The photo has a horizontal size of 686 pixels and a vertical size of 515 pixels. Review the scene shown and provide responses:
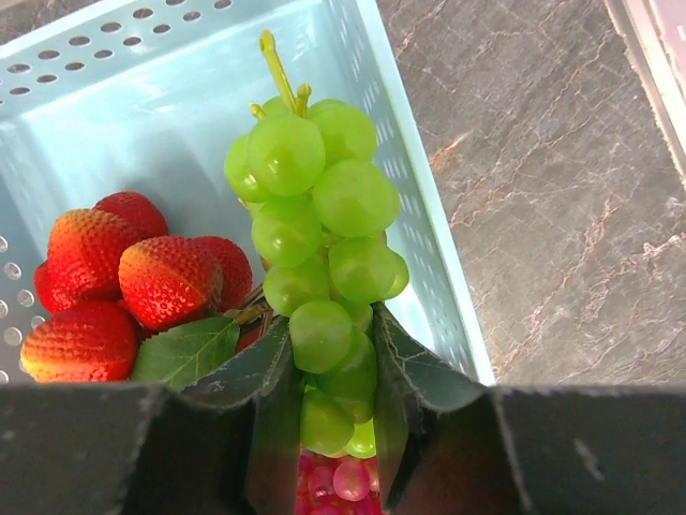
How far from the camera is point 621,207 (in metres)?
0.213

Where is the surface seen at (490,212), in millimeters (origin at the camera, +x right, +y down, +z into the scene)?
(76, -24, 216)

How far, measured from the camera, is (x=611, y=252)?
0.218m

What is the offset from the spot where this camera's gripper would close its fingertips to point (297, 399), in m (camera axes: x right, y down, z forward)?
(-0.010, 0.019, -0.044)

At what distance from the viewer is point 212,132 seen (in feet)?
0.700

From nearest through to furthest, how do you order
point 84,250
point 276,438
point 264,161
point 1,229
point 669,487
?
point 669,487
point 276,438
point 264,161
point 84,250
point 1,229

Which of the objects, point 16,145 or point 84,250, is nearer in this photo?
point 84,250

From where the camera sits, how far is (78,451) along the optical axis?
3.1 centimetres

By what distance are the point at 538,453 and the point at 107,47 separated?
22.0cm

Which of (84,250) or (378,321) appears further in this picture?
(84,250)

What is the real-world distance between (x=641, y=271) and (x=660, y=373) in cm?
6.1

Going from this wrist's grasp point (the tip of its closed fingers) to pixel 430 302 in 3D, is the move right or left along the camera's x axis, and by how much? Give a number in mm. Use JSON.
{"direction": "right", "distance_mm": 44}

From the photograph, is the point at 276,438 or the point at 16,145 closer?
the point at 276,438

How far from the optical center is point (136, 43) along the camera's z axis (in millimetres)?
187

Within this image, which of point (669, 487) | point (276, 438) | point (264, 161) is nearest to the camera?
point (669, 487)

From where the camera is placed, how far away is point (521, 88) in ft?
0.668

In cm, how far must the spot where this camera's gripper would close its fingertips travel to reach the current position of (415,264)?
6.6

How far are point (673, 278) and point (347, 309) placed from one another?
201 mm

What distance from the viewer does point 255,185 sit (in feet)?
0.376

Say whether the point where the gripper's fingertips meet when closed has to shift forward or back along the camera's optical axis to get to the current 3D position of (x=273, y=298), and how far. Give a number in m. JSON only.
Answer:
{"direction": "back", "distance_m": 0.033}

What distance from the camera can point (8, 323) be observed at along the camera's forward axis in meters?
0.186

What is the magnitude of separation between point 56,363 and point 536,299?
218 mm

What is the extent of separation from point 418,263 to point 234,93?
124mm

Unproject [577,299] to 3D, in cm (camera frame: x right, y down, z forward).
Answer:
(12.6, 2.2, 22.4)

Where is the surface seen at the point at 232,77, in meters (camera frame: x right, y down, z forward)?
(-0.055, -0.090, 0.208)

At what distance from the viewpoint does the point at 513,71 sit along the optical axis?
20.2cm

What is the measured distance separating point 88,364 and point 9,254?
10.6 centimetres
